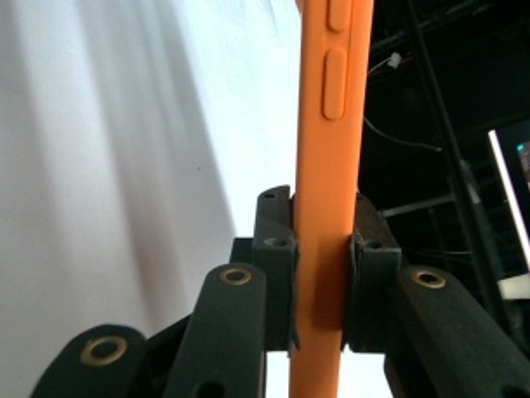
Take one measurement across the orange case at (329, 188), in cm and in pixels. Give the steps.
Actual span ≈ 1.2 cm
Edge pixels: (298, 186), (355, 191)
Span in pixels = √((355 - 298)² + (191 - 186)²) = 57 px
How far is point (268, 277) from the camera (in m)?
0.076
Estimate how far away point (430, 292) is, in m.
0.065
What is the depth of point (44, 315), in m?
0.119
